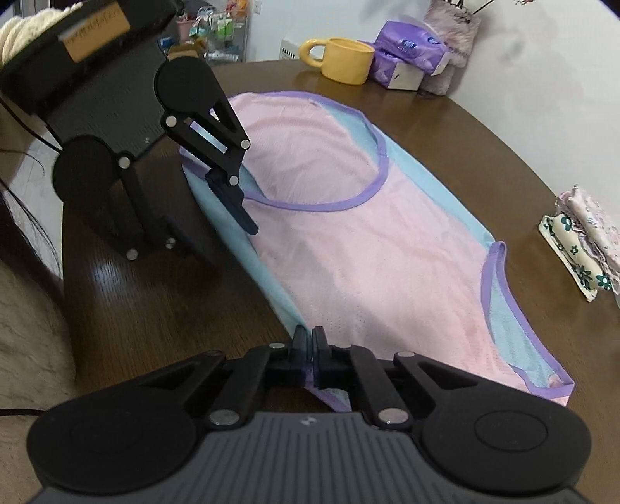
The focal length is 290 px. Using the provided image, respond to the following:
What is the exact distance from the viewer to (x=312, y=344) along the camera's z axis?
0.119 m

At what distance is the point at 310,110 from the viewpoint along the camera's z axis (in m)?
0.385

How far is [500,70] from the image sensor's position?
17.67 inches

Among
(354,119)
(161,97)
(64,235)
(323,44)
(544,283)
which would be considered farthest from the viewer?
(323,44)

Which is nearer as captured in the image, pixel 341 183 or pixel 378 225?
pixel 378 225

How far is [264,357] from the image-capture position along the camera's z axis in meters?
0.090

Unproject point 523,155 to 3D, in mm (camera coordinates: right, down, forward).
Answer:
(492, -246, 499)

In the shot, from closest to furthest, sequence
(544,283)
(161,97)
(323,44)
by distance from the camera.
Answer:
(161,97) → (544,283) → (323,44)

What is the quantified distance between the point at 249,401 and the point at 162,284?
7.12 inches

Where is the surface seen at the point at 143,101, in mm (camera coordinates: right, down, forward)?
(-102, -99, 136)

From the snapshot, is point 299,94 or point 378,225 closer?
point 378,225

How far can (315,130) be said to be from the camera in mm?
355

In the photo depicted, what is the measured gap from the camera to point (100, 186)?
136 millimetres

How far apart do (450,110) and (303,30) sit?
860mm

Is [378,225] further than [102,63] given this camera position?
Yes

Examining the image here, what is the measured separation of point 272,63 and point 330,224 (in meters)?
0.455

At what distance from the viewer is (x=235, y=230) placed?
246mm

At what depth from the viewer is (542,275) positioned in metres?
0.299

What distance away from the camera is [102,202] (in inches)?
5.50

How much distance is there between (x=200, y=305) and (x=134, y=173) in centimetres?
10.8

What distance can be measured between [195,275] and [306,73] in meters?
0.471

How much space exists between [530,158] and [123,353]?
774 mm

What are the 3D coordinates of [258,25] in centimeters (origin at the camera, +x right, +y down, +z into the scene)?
(-29.7, -136.1, 122.7)
